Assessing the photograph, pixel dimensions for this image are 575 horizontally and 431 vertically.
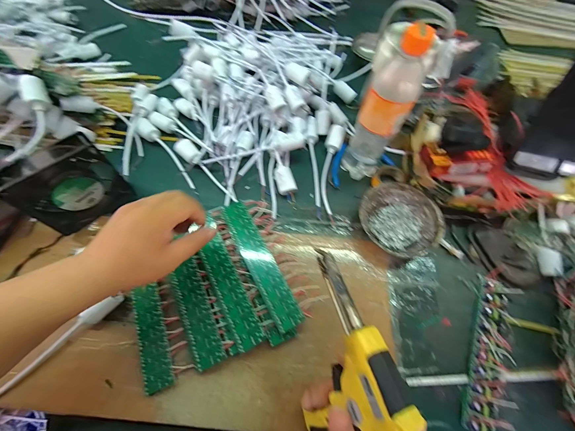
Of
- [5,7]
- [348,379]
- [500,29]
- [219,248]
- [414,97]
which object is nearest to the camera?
[348,379]

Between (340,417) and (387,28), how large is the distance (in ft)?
1.590

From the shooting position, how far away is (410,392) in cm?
31.3

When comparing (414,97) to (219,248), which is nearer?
(414,97)

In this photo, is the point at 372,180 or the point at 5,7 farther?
the point at 5,7

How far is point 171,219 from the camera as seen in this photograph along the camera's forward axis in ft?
0.826

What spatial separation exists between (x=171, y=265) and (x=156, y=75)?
0.521m

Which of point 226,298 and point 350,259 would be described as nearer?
point 226,298

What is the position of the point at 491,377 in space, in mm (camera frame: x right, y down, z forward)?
(262, 208, 314)

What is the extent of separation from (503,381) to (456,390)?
6.0cm

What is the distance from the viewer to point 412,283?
0.381 metres

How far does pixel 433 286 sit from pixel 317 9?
0.770 metres

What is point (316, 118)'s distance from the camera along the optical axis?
484 millimetres

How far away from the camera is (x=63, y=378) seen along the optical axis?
313 millimetres

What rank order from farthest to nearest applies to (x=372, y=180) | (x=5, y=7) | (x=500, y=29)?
(x=500, y=29), (x=5, y=7), (x=372, y=180)

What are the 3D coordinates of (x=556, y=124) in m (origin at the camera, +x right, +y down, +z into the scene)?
(0.368, -0.124, 0.335)

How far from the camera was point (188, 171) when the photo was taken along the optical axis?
1.444 feet

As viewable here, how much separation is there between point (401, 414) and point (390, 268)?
22.5 cm

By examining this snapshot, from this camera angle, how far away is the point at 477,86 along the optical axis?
54.2cm

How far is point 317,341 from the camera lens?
0.337 m

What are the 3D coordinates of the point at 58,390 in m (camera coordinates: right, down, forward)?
(-0.289, 0.221, 0.309)

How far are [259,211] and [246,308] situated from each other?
0.146 meters

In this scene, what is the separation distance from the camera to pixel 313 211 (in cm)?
42.9
